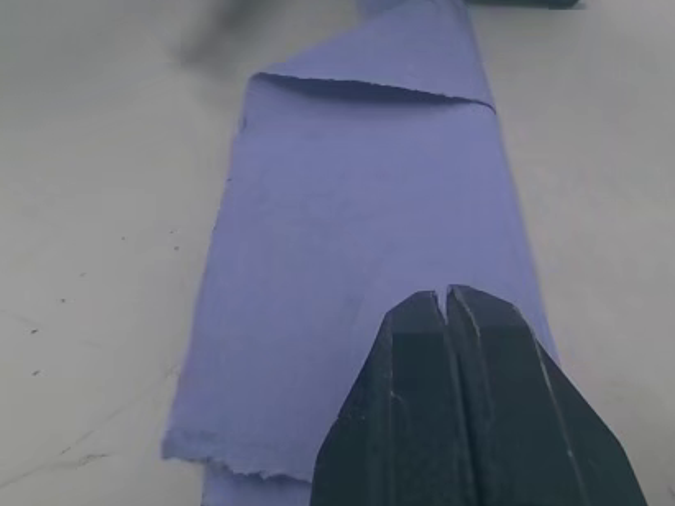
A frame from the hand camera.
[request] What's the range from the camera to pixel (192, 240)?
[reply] 127 mm.
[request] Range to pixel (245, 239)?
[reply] 123 mm.
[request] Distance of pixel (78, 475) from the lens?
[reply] 103 mm.
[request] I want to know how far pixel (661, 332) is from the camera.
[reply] 110 mm.
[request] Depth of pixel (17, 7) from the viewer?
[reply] 180 mm.
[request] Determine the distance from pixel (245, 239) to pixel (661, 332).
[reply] 78 mm.
